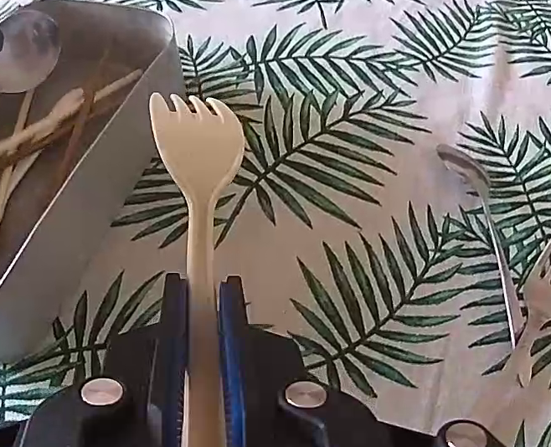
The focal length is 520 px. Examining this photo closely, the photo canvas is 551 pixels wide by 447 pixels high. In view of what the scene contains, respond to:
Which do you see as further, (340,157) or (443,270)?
(340,157)

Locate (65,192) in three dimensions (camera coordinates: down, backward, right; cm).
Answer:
(-1.2, -20.9, -9.0)

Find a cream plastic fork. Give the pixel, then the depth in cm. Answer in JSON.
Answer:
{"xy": [200, 187], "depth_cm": 15.4}

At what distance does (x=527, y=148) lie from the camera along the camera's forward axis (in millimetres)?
288

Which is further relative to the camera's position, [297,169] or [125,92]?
[125,92]

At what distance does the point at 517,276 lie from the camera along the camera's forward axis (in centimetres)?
24.4

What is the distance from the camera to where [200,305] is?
0.411 ft

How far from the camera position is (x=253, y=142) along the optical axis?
0.291 meters

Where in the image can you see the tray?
(139,102)

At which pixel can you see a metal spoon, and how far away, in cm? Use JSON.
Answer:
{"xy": [498, 249], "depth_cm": 25.1}

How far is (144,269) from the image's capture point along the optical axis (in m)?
0.248

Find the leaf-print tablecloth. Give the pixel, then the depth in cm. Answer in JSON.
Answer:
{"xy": [373, 2], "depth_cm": 36.5}

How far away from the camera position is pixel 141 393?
8.3 cm

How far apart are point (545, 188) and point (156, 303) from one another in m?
0.222

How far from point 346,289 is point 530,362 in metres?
0.099

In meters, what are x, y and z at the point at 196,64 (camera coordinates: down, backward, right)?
(-0.105, -0.327, -0.051)

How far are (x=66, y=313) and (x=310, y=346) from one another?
4.60 inches

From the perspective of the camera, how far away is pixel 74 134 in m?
0.288

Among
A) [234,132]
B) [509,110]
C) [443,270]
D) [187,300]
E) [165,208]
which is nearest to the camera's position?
[187,300]

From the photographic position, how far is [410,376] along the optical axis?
0.721ft

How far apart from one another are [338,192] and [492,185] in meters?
0.090
